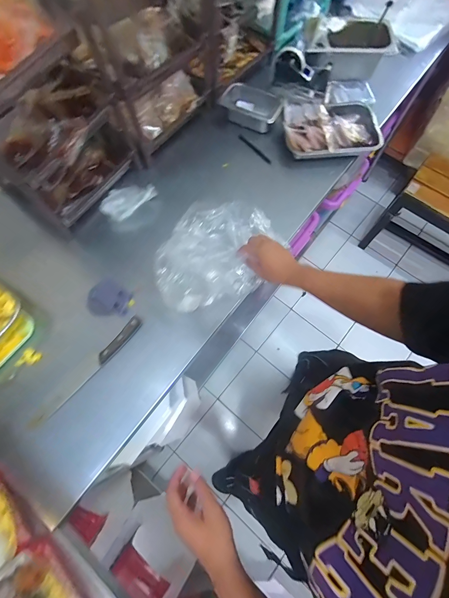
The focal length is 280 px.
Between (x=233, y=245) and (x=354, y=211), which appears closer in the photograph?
(x=233, y=245)

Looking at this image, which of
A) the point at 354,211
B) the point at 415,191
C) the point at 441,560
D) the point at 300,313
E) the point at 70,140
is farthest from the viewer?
the point at 354,211

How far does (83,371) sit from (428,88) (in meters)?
1.826

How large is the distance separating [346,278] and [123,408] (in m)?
0.620

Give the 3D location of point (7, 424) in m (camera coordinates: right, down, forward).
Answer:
(-0.431, 0.249, 0.564)

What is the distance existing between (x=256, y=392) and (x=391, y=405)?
44.15 inches

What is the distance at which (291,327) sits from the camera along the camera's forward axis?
143.7 centimetres

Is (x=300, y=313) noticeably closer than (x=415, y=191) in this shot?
No

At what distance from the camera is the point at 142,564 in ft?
2.971

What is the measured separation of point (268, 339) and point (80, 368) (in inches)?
35.60

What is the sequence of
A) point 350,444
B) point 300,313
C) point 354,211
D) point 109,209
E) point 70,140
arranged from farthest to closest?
point 354,211 → point 300,313 → point 109,209 → point 70,140 → point 350,444

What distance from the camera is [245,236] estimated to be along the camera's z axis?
63.5cm

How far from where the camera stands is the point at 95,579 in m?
0.498

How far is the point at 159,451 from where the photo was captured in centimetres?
121.8

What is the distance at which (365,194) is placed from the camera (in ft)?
5.395

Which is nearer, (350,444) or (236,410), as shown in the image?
(350,444)

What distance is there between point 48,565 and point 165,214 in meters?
0.781

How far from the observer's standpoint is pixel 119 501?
0.947m

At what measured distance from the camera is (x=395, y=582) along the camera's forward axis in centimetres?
19.0

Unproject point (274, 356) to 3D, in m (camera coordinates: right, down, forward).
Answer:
(0.245, 0.282, 1.389)

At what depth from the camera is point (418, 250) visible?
57.79 inches

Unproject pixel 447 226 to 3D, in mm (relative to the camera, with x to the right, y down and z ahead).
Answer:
(917, -298, 1171)

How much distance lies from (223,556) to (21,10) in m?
0.884
